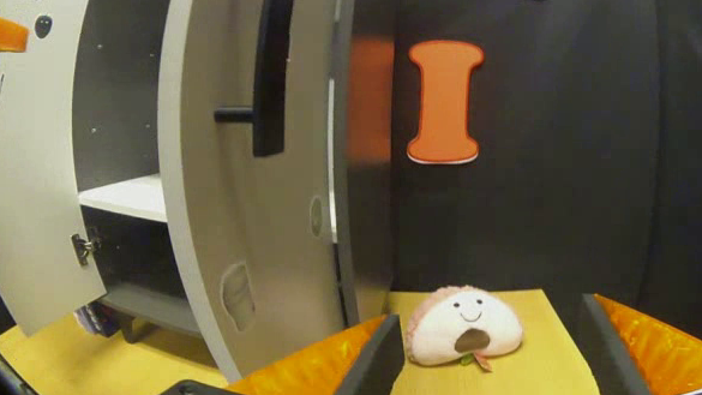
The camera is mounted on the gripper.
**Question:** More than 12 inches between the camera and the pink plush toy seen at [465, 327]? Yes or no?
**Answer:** yes

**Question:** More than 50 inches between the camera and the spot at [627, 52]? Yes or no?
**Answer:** no

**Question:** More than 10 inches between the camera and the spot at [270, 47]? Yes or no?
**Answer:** no

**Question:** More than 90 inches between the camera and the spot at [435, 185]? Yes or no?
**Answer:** no

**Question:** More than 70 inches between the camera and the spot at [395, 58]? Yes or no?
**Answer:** no

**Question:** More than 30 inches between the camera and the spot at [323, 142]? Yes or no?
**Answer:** no

